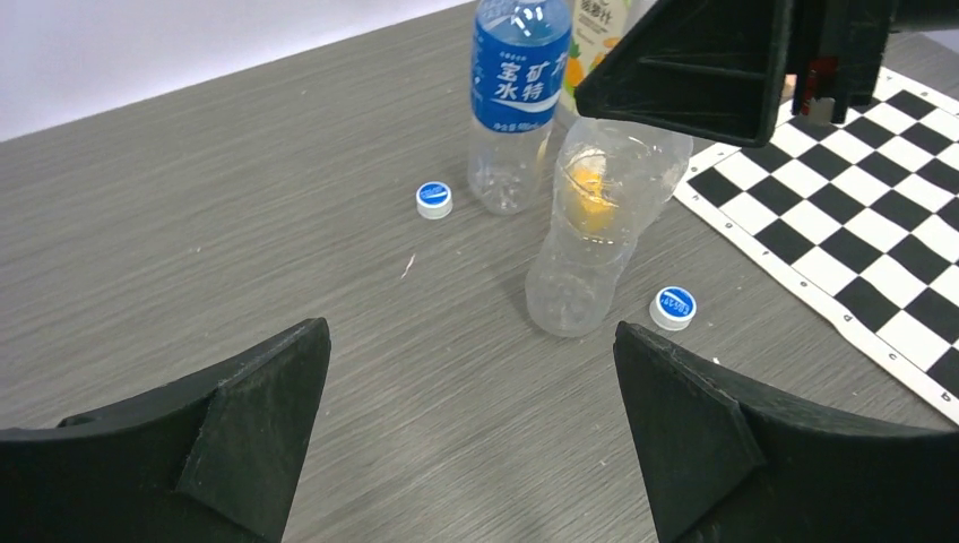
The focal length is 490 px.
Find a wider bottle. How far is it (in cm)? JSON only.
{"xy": [520, 34], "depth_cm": 28.1}
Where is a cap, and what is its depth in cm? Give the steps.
Pixel: (674, 304)
Endpoints: (656, 297), (690, 320)
Size in the image = sqrt((690 - 656)^2 + (320 - 297)^2) = 41 px
True size ≈ 2.8 cm
Depth = focal length * true size / size in the image = 490 * 2.8 / 41 = 33.5 cm
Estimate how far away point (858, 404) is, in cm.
33.0
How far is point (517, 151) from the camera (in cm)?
35.5
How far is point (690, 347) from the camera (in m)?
0.353
